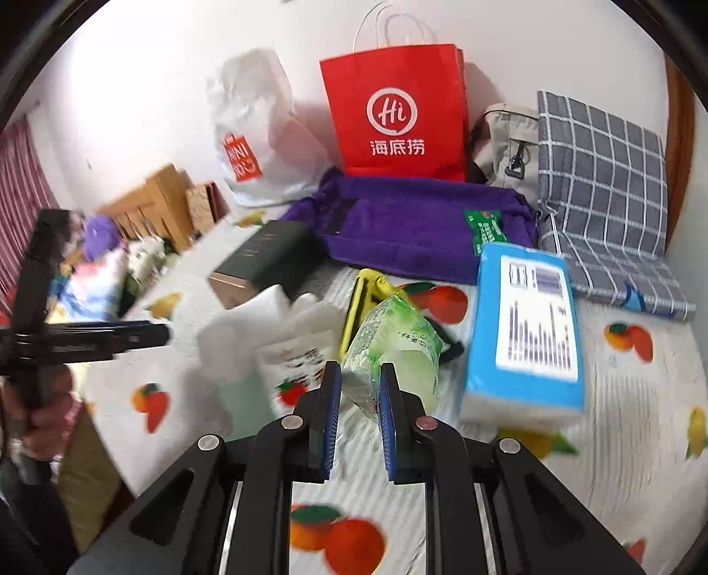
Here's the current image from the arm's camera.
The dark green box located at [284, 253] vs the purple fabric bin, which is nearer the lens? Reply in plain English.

I'd say the dark green box.

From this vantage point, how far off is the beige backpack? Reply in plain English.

I'd estimate 13.4 inches.

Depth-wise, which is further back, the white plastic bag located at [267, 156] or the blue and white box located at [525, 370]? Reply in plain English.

The white plastic bag is more distant.

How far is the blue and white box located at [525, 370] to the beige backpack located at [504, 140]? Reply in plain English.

Approximately 15.0 inches.

